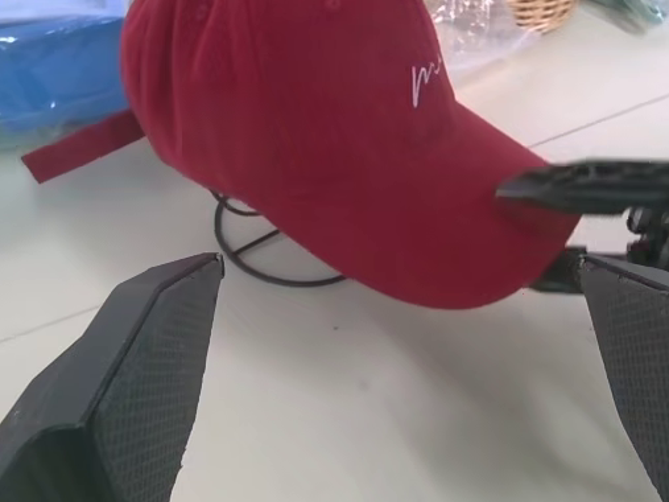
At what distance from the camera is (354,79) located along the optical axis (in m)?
0.225

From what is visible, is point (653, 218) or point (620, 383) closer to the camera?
point (620, 383)

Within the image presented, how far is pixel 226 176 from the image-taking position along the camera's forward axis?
24.2cm

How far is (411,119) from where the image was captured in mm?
236

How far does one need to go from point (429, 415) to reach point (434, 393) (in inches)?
0.55

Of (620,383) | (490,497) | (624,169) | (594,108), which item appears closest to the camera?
(620,383)

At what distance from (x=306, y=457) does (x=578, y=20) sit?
602 millimetres

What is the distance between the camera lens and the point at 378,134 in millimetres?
231

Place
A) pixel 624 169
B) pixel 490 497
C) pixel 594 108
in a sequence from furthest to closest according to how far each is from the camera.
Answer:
pixel 594 108
pixel 490 497
pixel 624 169

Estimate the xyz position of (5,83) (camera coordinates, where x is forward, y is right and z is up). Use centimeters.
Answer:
(35.6, -22.5, 11.5)

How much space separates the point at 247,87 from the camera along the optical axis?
0.222 m

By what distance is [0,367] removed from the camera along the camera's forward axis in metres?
0.300

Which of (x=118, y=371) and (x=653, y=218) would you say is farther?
(x=653, y=218)

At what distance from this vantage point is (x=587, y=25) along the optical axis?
60.3 cm

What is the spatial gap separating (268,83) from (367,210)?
7.0cm

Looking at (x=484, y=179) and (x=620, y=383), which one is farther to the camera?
(x=484, y=179)

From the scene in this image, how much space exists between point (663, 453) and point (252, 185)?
19.6cm

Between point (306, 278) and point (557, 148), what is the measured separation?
26.2 cm

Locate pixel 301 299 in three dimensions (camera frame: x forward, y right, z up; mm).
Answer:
(334, -21, -31)

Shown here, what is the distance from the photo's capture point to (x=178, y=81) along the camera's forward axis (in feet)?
0.774

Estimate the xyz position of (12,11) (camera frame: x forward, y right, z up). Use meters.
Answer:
(0.363, -0.226, 0.169)

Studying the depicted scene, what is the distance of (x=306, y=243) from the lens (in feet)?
0.794
